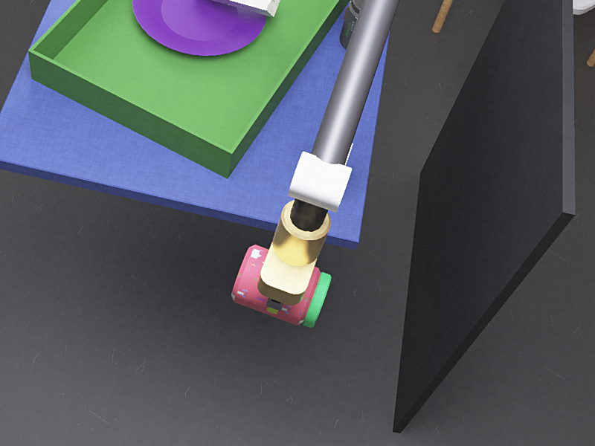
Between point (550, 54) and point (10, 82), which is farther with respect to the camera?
point (10, 82)

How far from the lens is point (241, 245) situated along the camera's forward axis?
2.42 metres

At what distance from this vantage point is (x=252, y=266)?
1.15m

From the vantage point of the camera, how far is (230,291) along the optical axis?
2342 mm

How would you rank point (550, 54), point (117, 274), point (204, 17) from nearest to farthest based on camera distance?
point (550, 54) < point (204, 17) < point (117, 274)

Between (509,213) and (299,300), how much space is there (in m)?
0.67

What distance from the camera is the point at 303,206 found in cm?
101.6

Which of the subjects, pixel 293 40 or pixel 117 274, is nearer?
pixel 293 40

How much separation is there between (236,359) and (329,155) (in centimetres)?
133.4

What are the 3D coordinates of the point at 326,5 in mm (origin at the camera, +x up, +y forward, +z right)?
(441, 1815, 60)

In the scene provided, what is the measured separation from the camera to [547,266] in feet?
8.36

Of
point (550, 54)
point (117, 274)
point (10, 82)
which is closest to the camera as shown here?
point (550, 54)

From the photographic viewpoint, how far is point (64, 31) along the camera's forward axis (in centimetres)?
161.6

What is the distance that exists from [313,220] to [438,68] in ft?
6.46

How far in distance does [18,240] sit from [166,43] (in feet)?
2.94

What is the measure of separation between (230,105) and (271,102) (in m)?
0.09

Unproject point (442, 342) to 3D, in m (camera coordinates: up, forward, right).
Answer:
(-0.256, 1.916, 0.310)

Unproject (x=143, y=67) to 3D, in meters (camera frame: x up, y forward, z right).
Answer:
(0.288, 1.653, -0.284)

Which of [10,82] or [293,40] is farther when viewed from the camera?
[10,82]

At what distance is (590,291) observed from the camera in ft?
8.29

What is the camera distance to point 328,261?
243.9 centimetres

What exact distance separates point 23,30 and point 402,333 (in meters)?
1.44

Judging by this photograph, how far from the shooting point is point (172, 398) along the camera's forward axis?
7.106 feet
